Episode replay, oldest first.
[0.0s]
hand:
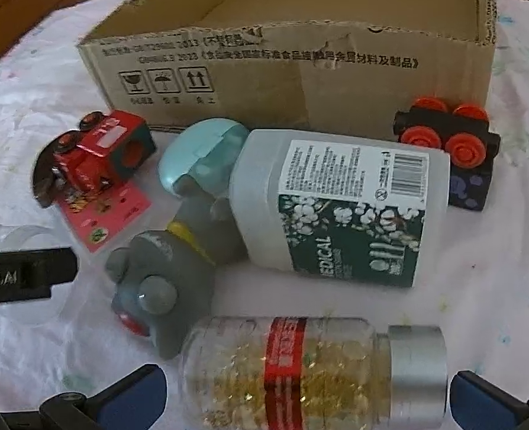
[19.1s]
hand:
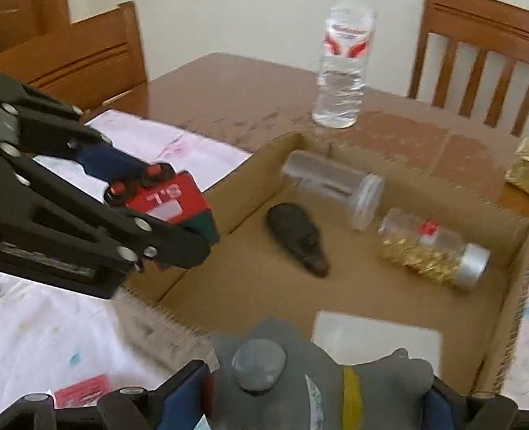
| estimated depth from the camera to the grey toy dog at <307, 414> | 10.2 cm |
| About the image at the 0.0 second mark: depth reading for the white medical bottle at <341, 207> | 15.7 cm |
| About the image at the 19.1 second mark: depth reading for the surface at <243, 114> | 60.9 cm |
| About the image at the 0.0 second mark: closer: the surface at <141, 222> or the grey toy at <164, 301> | The grey toy at <164, 301> |
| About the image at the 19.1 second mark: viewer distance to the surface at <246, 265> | 36.7 cm |
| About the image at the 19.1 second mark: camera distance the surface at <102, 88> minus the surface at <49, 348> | 37.5 cm |
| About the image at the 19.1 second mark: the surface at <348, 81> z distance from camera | 54.1 cm |
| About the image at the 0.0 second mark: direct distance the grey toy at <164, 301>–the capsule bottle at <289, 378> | 6.6 cm |
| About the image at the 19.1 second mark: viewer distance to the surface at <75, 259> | 13.0 cm |
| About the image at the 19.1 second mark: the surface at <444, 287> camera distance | 34.9 cm |
